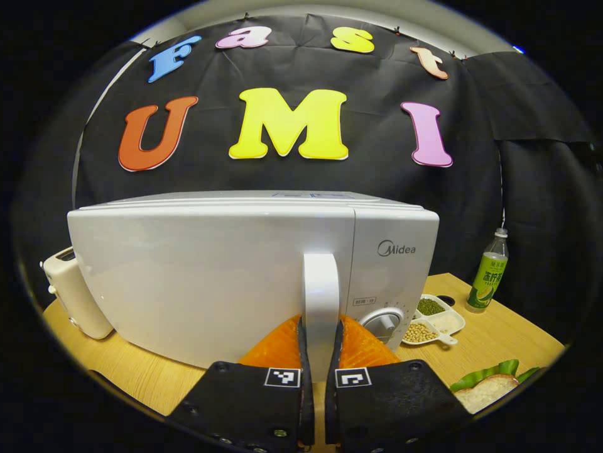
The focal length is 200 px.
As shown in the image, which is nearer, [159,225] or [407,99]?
[159,225]

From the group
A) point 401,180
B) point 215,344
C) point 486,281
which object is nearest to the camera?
point 215,344

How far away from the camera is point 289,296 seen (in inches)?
5.00

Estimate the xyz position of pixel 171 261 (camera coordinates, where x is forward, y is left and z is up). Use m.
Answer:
(0.120, 0.093, -0.027)

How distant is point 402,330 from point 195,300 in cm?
17.6

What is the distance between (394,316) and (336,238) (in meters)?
0.09

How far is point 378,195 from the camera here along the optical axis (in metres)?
0.55

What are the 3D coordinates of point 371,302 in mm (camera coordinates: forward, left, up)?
(129, -50, -62)

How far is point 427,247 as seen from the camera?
120mm

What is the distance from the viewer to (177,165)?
47.6 cm

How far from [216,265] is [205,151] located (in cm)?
50.4

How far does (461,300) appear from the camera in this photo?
311mm

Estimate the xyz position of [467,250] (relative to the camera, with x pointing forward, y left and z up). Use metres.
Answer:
(0.531, -0.588, -0.094)

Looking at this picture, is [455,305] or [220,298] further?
[455,305]

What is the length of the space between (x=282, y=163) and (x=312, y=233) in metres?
0.46

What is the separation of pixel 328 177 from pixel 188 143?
431mm

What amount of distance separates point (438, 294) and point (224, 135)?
2.371ft

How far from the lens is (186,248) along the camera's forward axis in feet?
0.39

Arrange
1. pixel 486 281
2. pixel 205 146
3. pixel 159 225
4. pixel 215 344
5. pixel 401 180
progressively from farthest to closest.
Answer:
pixel 401 180 → pixel 205 146 → pixel 486 281 → pixel 215 344 → pixel 159 225

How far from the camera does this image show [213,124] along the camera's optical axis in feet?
1.57

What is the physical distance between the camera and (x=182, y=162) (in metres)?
0.48

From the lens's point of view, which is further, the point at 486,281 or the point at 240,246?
the point at 486,281

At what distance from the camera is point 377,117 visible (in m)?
0.53
